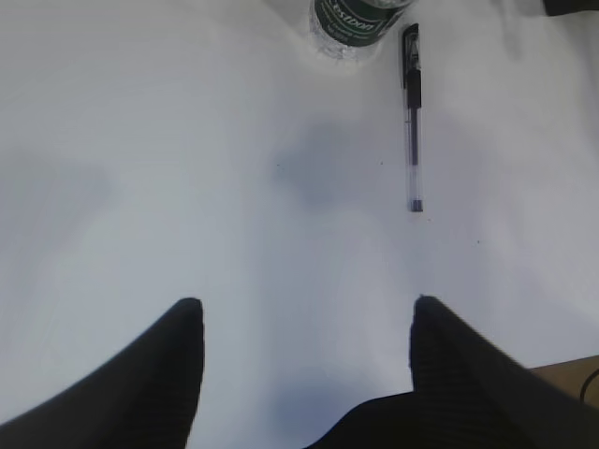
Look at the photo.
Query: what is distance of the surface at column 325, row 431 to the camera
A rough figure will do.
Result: about 34 cm
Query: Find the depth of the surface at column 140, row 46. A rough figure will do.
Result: about 33 cm
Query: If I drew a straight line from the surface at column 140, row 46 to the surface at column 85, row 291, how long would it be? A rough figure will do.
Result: about 18 cm
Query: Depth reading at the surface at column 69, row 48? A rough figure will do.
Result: about 32 cm
